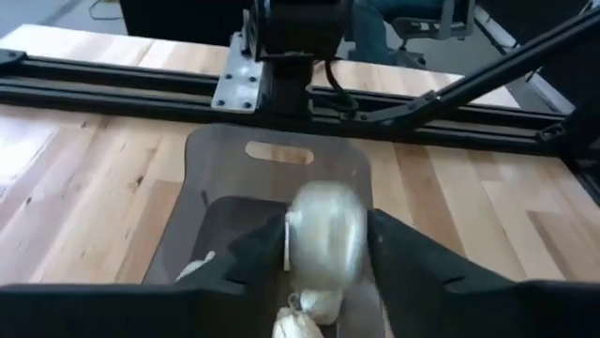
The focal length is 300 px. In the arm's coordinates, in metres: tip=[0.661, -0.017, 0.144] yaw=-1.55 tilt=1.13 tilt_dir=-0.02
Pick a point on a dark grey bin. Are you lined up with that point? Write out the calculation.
Dark grey bin: pixel (272, 188)
Where the gripper would land if lowered vertically: (330, 224)
Gap right in the image ≈ -0.028 m
Gap up in the image ≈ 0.133 m
Image right, in the arm's axes = (cos(yaw), sin(yaw)) = (cos(-1.55), sin(-1.55)) = (0.021, -1.000)
Image up, in the arm's axes = (-sin(yaw), cos(yaw)) = (1.000, 0.021)
Move = gap right * image right + gap up * image up = -0.028 * (0.021, -1.000) + 0.133 * (1.000, 0.021) = (0.132, 0.031) m
Target = tip + move = (0.661, -0.017) + (0.132, 0.031) = (0.793, 0.014) m
Distance to move = sqrt(0.132^2 + 0.031^2) = 0.136 m
Lined up (within 0.02 m)? 0.136 >= 0.02, so no
